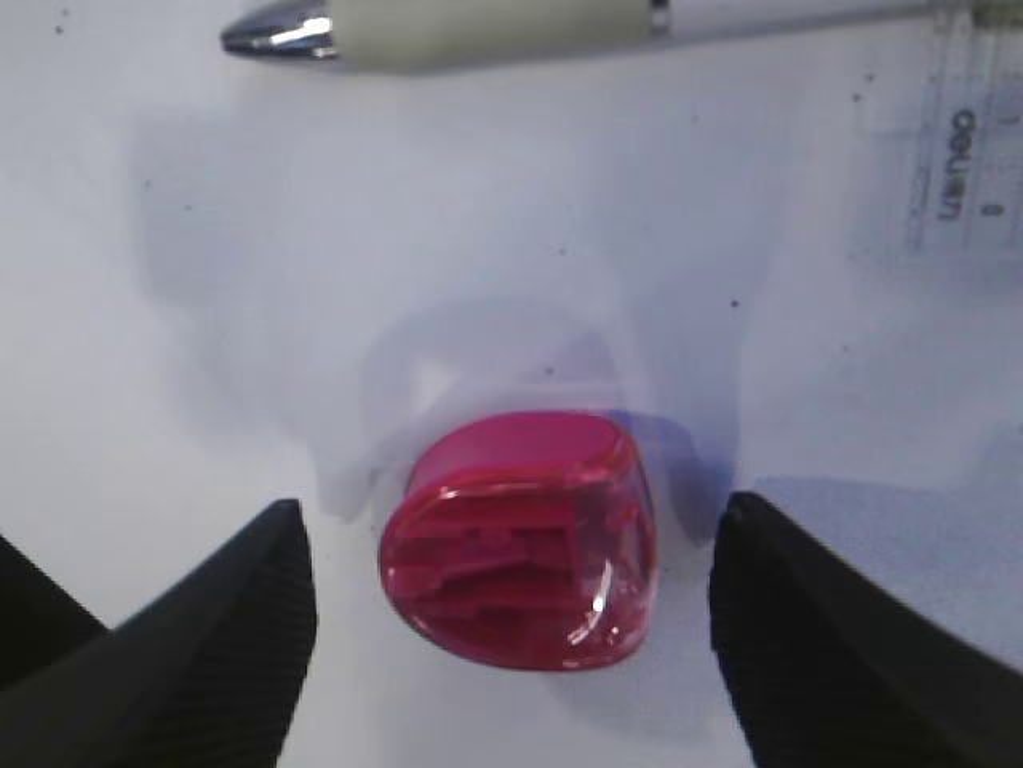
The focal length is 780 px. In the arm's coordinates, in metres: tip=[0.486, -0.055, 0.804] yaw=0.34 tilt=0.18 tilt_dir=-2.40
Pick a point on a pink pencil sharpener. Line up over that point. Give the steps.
Pink pencil sharpener: pixel (520, 540)
Going straight down, the gripper lands at: (507, 518)
Error right in the picture ≈ 0.003 m
Error up in the picture ≈ 0.003 m
Picture right, in the arm's axes = (cos(yaw), sin(yaw)) = (cos(0.34), sin(0.34)) = (0.943, 0.333)
Picture up, in the arm's axes = (-sin(yaw), cos(yaw)) = (-0.333, 0.943)
Move = error right * picture right + error up * picture up = 0.003 * (0.943, 0.333) + 0.003 * (-0.333, 0.943) = (0.002, 0.004) m
New position = tip + move = (0.486, -0.055) + (0.002, 0.004) = (0.488, -0.051) m
Length of the move = sqrt(0.002^2 + 0.004^2) = 0.004 m
Lined up before moving (within 0.02 m)? 0.004 < 0.02, so yes
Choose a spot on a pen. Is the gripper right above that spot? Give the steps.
Pen: pixel (481, 26)
Going straight down, the gripper lands at: (507, 518)
Error right in the picture ≈ -0.005 m
Error up in the picture ≈ 0.070 m
Picture right, in the arm's axes = (cos(yaw), sin(yaw)) = (cos(0.34), sin(0.34)) = (0.943, 0.333)
Picture up, in the arm's axes = (-sin(yaw), cos(yaw)) = (-0.333, 0.943)
Move = error right * picture right + error up * picture up = -0.005 * (0.943, 0.333) + 0.070 * (-0.333, 0.943) = (-0.028, 0.064) m
New position = tip + move = (0.486, -0.055) + (-0.028, 0.064) = (0.458, 0.009) m
Length of the move = sqrt((-0.028)^2 + 0.064^2) = 0.070 m
Lined up (within 0.02 m)? 0.070 >= 0.02, so no
